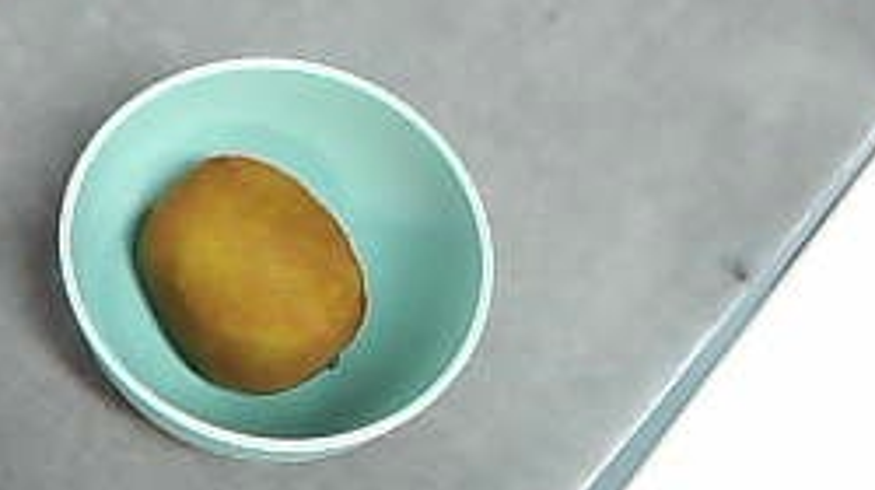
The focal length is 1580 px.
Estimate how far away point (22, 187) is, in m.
0.493
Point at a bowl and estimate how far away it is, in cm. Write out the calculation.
Position in the image: (337, 131)
Edge pixels: (61, 260), (491, 260)
Size in the image = 491 - 61 = 430 px
Physical size: about 12.0 cm
Depth = focal length * physical size / size in the image = 1580 * 12.0 / 430 = 44.1 cm
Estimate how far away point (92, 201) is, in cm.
44.9
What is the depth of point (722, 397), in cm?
49.1
